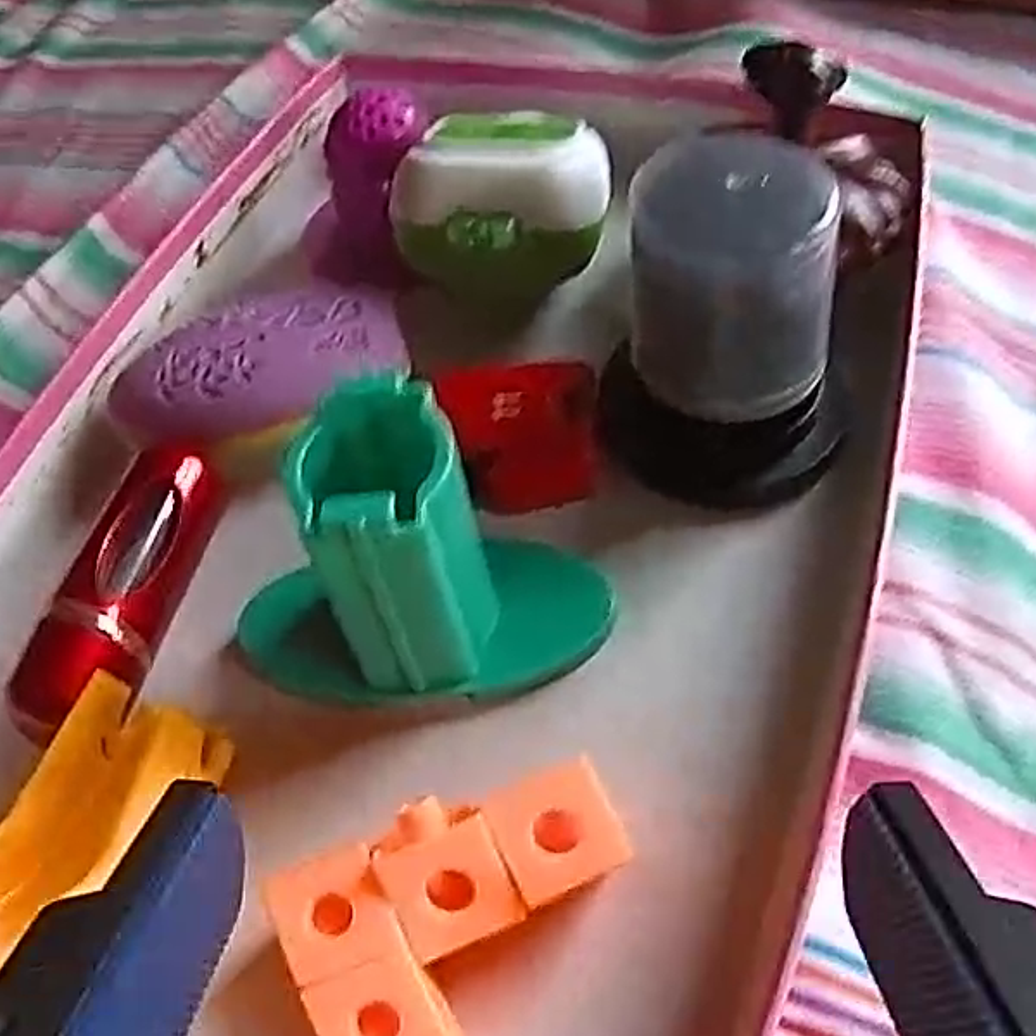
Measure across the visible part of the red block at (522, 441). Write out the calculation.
Actual size ≈ 3.5 cm
Endpoints: (512, 361), (532, 513)
Apparent size = √((532 − 512)² + (513 − 361)²) = 153 px
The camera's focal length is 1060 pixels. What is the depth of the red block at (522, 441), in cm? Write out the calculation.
Depth = focal length × actual size ÷ apparent size = 1060 × 3.5 ÷ 153 = 24.2 cm
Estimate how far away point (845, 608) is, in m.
0.206
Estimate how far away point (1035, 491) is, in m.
0.231
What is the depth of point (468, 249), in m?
0.238
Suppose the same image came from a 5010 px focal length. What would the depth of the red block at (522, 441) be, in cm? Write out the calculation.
Depth = focal length × actual size ÷ apparent size = 5010 × 3.5 ÷ 153 = 114.6 cm
